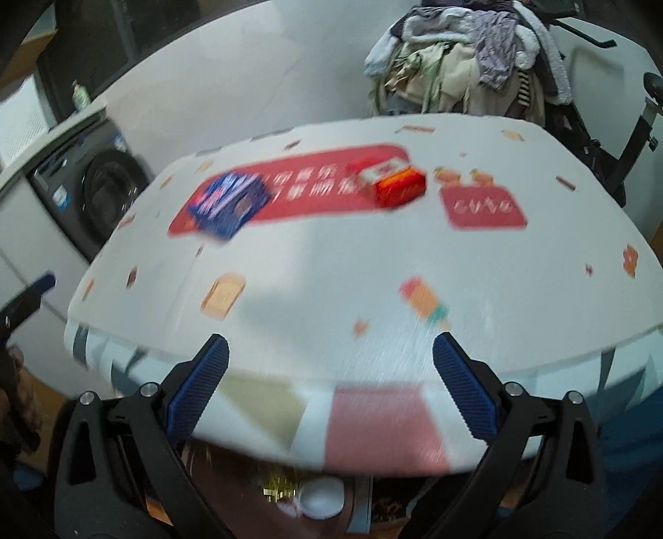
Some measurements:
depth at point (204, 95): 882 mm
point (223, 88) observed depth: 880 mm
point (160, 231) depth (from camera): 358 mm
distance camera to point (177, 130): 971 mm
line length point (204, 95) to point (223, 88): 102 mm
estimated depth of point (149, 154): 1011 mm
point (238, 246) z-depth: 280 mm
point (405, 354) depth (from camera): 164 mm
